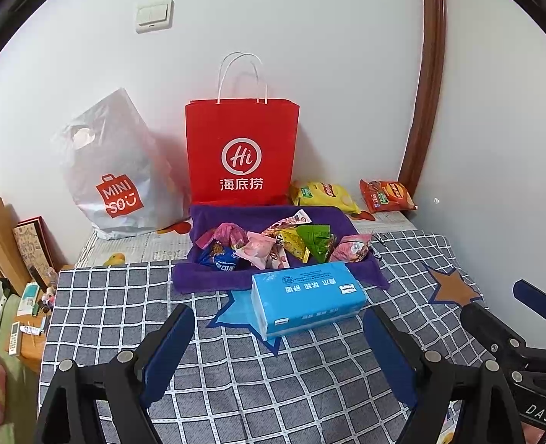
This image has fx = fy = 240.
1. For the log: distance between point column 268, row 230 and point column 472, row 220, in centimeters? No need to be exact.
Approximately 59 cm.
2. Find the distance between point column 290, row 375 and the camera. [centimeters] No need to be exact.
Close to 26 cm.
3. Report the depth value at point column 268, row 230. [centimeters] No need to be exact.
Looks like 50 cm.
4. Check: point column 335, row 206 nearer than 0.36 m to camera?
no
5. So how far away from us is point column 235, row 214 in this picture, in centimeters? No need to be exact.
Somewhere near 53 cm.
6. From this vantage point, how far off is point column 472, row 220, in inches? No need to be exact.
It's 20 in away.
